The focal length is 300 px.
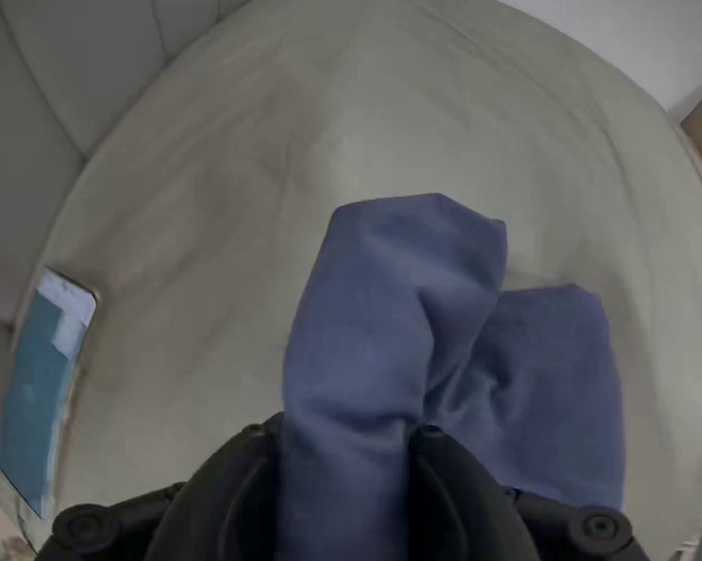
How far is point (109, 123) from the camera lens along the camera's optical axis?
0.194 m

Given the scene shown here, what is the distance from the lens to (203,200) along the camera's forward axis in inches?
6.77

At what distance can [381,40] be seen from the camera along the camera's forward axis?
27.1cm

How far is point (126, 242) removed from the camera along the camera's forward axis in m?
0.157

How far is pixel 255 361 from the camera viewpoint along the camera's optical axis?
142 mm

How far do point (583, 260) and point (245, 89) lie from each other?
31.3cm

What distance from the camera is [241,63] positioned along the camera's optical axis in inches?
9.42

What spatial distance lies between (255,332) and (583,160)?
1.091ft

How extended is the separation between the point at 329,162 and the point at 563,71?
18.35 inches

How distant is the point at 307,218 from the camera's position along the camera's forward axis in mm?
172

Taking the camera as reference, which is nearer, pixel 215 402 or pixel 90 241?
pixel 215 402

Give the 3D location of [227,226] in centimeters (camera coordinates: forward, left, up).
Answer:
(16.7, 7.4, 3.3)

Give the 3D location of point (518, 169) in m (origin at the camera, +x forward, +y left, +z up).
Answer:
(0.204, -0.135, 0.090)

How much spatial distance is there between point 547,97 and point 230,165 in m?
0.362

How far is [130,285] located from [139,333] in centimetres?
3.1

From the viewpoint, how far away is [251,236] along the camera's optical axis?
165mm

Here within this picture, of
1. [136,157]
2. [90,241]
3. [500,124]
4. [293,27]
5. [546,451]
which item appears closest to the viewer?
[546,451]

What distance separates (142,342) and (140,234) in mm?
71

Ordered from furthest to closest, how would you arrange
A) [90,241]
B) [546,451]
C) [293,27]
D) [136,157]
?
[293,27]
[136,157]
[90,241]
[546,451]

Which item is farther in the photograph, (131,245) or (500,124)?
(500,124)

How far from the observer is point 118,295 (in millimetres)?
144

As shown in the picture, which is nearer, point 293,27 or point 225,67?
point 225,67

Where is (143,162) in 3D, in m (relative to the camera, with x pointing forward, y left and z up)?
(0.184, 0.161, 0.094)
